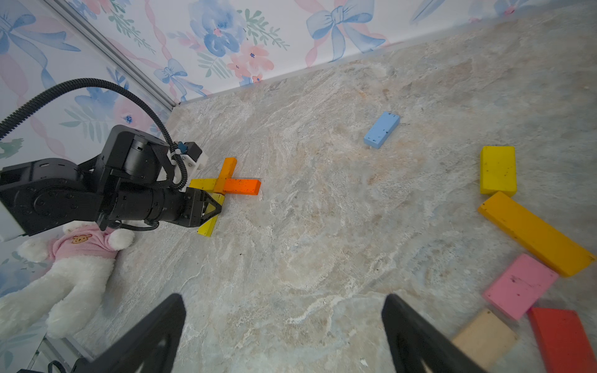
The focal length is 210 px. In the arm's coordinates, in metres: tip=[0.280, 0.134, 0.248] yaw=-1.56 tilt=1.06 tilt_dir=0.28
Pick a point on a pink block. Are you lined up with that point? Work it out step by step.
Pink block: at (518, 285)
Going straight down, the gripper lands at: (361, 315)
Error right in the image ≈ 0.167 m
Error up in the image ≈ 0.026 m
Image right, in the arm's axes = (cos(yaw), sin(yaw)) = (cos(-1.56), sin(-1.56)) = (0.011, -1.000)
Image up, in the arm's axes = (-sin(yaw), cos(yaw)) = (1.000, 0.011)
Move = error right × image right + error up × image up = 0.167 × (0.011, -1.000) + 0.026 × (1.000, 0.011) = (0.028, -0.167) m
Target = tip + move = (0.280, 0.134) + (0.028, -0.167) = (0.308, -0.033) m
Length of the move = √(0.028² + (-0.167)²) = 0.169 m
Lined up (within 0.02 m)? 0.169 ≥ 0.02, so no
